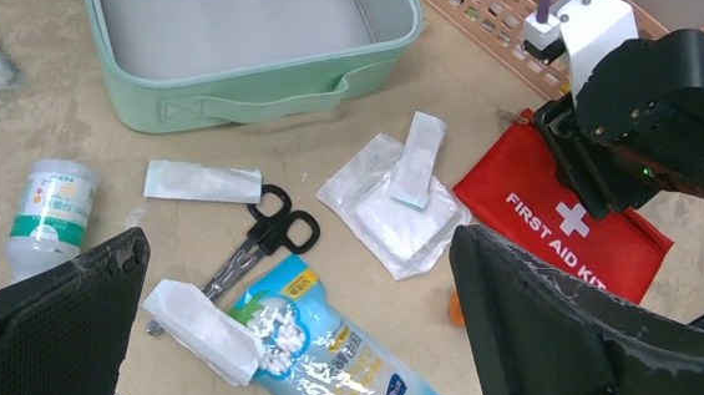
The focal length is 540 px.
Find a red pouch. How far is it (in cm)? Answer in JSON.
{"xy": [611, 251], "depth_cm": 48.4}
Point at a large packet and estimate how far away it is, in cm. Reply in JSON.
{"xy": [350, 394], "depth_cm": 38.0}
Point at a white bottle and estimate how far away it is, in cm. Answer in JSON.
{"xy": [49, 226], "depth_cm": 34.2}
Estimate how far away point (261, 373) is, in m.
0.372
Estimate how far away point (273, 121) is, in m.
0.463
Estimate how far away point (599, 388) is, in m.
0.078
